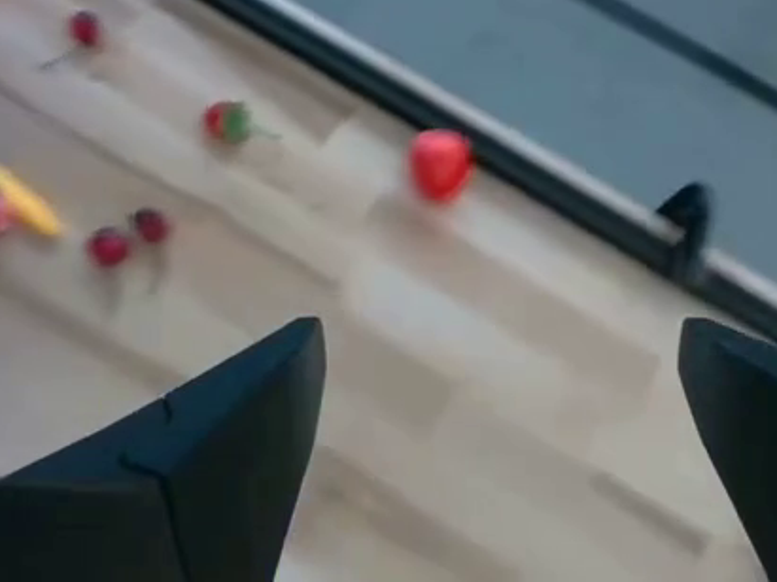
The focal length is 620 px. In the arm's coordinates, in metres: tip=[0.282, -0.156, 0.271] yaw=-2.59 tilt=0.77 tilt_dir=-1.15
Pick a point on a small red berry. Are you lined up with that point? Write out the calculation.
Small red berry: pixel (106, 242)
Spot straight below the gripper: (418, 454)
Gap right in the picture ≈ -0.192 m
Gap up in the picture ≈ 0.115 m
Picture right, in the arm's axes = (cos(yaw), sin(yaw)) = (cos(-2.59), sin(-2.59)) = (-0.852, -0.524)
Picture up, in the arm's axes = (-sin(yaw), cos(yaw)) = (0.524, -0.852)
Move = gap right * picture right + gap up * picture up = -0.192 * (-0.852, -0.524) + 0.115 * (0.524, -0.852) = (0.224, 0.003) m
Target = tip + move = (0.282, -0.156) + (0.224, 0.003) = (0.506, -0.153) m
Distance to move = sqrt(0.224^2 + 0.003^2) = 0.224 m
Lined up (within 0.02 m)? 0.224 >= 0.02, so no
